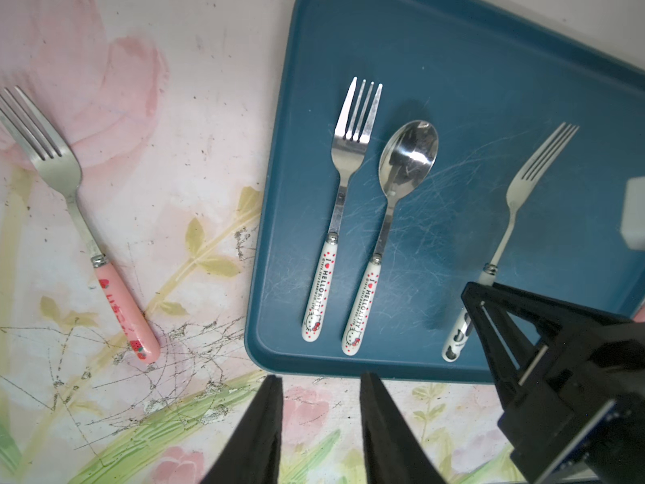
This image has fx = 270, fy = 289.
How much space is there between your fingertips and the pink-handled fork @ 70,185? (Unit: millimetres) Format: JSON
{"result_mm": 190}
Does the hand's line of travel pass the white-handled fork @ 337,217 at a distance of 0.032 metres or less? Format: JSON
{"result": true}
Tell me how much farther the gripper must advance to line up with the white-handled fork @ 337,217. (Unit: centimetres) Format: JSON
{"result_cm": 11.5}
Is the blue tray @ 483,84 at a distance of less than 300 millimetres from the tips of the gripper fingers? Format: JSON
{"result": true}
